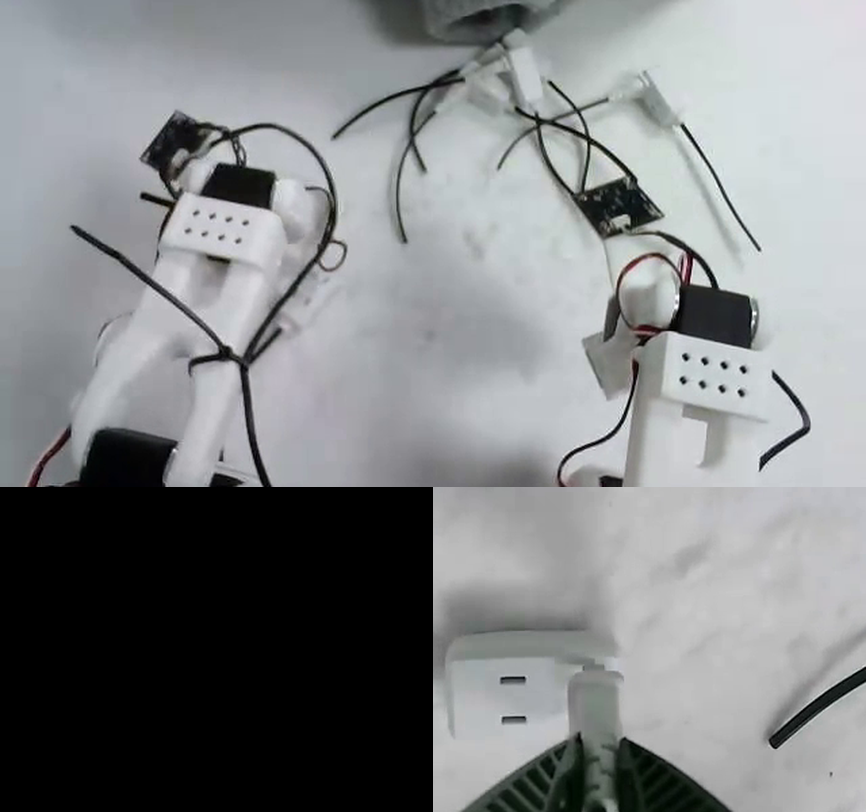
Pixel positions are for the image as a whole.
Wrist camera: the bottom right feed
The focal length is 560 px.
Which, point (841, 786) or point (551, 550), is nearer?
point (551, 550)

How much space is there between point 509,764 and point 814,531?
4.78 inches

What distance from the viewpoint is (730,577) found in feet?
0.577

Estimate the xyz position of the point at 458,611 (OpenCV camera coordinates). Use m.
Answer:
(-0.055, -0.011, 0.159)

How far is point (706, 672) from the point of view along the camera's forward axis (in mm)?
187

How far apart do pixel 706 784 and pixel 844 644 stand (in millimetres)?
68

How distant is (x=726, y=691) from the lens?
0.628 feet

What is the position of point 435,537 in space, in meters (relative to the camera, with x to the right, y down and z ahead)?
(-0.058, -0.031, 0.150)

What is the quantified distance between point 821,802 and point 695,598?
0.331 ft

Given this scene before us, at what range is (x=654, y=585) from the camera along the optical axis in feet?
0.560

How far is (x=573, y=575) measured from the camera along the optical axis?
0.536ft

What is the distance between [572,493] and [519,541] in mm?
20

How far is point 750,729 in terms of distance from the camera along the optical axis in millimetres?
200

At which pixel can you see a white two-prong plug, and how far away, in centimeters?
[595,706], 13.5 centimeters

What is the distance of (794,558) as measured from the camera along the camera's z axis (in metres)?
0.179

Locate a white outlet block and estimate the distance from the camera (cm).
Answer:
(513, 686), 16.7 cm

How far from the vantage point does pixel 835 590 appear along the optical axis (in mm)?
187

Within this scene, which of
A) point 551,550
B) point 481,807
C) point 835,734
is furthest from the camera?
point 835,734

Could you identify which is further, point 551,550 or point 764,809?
point 764,809
